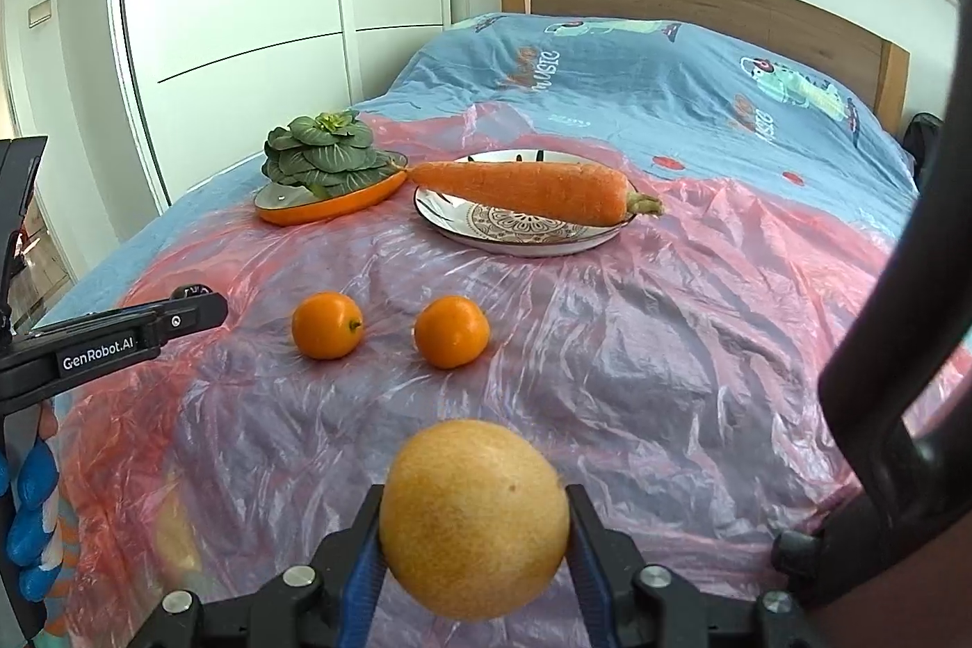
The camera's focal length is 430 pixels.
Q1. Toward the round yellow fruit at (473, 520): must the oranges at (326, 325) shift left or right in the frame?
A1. Right

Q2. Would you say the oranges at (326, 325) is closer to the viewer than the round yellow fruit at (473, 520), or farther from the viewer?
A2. Farther

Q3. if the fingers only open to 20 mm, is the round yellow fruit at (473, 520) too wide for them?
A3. Yes

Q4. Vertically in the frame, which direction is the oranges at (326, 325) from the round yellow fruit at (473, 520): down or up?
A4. Up

